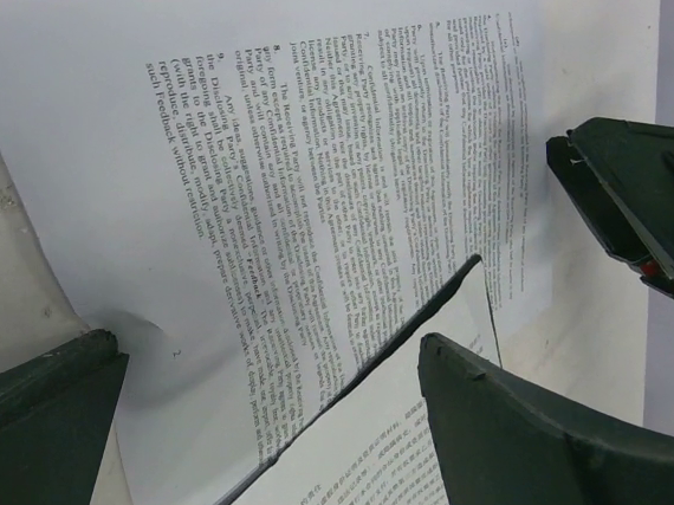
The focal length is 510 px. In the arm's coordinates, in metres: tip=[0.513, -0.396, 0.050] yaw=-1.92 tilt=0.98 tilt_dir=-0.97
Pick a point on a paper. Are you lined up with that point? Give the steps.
Paper: pixel (270, 149)
Going straight down, the gripper lands at: (209, 323)
Error right in the picture ≈ 0.025 m
Error up in the picture ≈ 0.058 m
Picture right, in the arm's axes = (cos(yaw), sin(yaw)) = (cos(-1.92), sin(-1.92)) = (-0.342, -0.940)
Picture up, in the arm's axes = (-sin(yaw), cos(yaw)) = (0.940, -0.342)
Move = error right × picture right + error up × picture up = 0.025 × (-0.342, -0.940) + 0.058 × (0.940, -0.342) = (0.046, -0.043) m
Target = tip + move = (0.513, -0.396) + (0.046, -0.043) = (0.559, -0.439) m
Distance to move = √(0.046² + (-0.043)²) = 0.063 m
Lined up (within 0.02 m)? 0.063 ≥ 0.02, so no
